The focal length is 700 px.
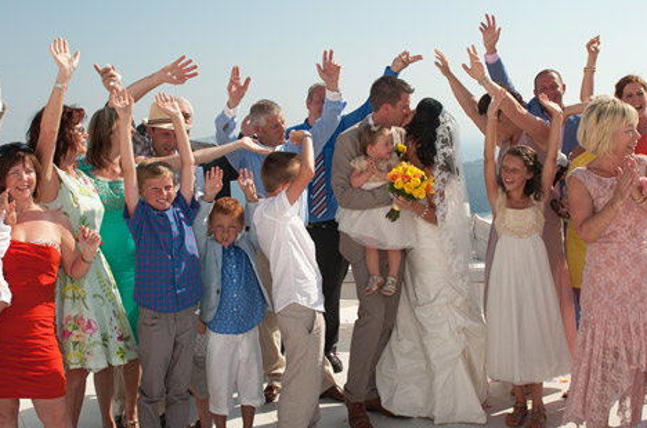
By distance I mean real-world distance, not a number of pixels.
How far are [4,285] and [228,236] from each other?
1.14 meters

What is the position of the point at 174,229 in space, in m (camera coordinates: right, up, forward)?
(-0.77, -0.08, 3.71)

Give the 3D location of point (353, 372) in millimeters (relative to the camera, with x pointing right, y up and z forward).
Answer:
(191, -1004, 4437)

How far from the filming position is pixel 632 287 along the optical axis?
349 centimetres

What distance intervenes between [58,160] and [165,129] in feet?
2.72

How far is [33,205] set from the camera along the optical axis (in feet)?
11.5

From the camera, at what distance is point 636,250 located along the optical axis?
3500 mm

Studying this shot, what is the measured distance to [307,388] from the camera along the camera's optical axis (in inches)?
149

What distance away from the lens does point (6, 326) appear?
320 cm

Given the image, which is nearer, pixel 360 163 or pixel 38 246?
pixel 38 246

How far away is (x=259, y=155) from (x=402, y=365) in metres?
1.79

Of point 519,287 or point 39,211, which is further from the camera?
point 519,287

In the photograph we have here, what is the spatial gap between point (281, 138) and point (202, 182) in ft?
2.87

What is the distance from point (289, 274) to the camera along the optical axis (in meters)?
3.79

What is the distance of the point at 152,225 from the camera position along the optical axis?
3.68 meters

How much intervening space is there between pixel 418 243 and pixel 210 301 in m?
1.34

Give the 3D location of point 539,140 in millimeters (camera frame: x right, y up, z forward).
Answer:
(1400, 478, 4477)

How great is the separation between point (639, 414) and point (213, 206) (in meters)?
2.58

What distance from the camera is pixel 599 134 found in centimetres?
346

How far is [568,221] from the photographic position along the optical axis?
14.7 feet

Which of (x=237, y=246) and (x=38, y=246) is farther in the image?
(x=237, y=246)
